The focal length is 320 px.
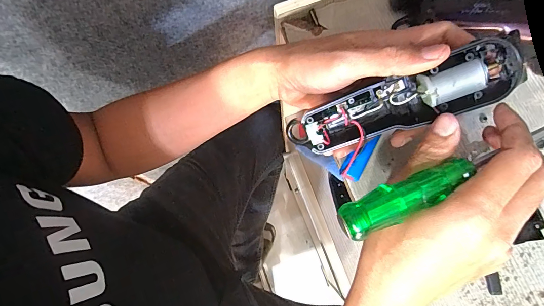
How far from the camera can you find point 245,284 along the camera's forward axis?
0.592 metres

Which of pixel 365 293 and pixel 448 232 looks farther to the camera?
pixel 365 293

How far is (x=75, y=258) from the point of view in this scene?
0.250 m

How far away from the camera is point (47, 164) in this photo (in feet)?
0.992

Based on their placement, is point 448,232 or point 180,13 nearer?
point 448,232

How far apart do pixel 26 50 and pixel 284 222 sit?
94.4 centimetres

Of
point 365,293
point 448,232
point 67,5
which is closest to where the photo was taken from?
point 448,232

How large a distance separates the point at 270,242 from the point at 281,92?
0.792 metres

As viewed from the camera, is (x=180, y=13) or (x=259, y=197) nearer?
(x=180, y=13)

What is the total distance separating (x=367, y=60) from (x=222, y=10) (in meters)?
0.293

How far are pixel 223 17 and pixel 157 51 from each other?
0.357ft

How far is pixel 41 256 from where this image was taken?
8.86 inches

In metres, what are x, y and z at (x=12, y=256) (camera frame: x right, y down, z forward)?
(-0.167, 0.066, 0.207)

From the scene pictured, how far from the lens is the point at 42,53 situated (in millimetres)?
404

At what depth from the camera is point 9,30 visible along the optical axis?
14.12 inches

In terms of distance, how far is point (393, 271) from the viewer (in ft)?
0.713

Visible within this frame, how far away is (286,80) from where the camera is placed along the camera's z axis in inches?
10.68

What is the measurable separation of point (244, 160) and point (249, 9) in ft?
1.028

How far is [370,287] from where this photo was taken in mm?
228

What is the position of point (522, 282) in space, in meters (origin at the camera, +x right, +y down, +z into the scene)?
(0.203, 0.105, 0.261)

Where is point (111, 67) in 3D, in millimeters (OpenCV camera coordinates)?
(-234, -124, 469)

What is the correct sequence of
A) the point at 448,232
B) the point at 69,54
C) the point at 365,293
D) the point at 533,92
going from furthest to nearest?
the point at 69,54 > the point at 533,92 > the point at 365,293 > the point at 448,232

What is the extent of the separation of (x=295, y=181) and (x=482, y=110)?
1.992 ft
